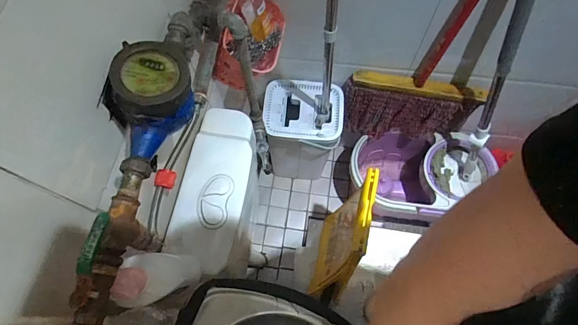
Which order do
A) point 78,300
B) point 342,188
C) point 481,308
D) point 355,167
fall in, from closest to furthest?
1. point 481,308
2. point 78,300
3. point 355,167
4. point 342,188

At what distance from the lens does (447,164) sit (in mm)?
1166

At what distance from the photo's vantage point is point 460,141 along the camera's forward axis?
1.195 meters

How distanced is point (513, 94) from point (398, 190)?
1.848ft

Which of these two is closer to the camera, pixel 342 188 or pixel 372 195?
pixel 372 195

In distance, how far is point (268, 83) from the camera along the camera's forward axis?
42.69 inches

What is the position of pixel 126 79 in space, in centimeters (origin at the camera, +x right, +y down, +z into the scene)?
(-17.1, -8.7, 38.6)

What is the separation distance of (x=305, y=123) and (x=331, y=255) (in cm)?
40.8

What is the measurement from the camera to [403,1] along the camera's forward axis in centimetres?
83.0

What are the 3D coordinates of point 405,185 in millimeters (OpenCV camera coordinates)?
(446, 89, 1403)

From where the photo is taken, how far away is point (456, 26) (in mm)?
775

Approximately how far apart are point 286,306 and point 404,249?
1.020 meters

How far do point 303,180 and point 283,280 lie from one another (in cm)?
39.4

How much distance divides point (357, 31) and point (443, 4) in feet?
0.727

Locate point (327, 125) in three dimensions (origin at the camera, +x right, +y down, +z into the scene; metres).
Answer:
(0.110, -0.104, 1.040)

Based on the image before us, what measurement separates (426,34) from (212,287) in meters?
0.705

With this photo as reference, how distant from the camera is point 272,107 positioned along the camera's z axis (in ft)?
3.513

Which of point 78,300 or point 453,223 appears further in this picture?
point 78,300

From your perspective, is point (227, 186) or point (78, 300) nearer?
point (78, 300)

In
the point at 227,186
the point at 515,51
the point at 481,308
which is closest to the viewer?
the point at 481,308

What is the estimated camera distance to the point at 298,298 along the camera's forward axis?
449 mm

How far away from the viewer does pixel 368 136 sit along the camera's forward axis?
1.225m

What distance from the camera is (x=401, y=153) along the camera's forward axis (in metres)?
1.399
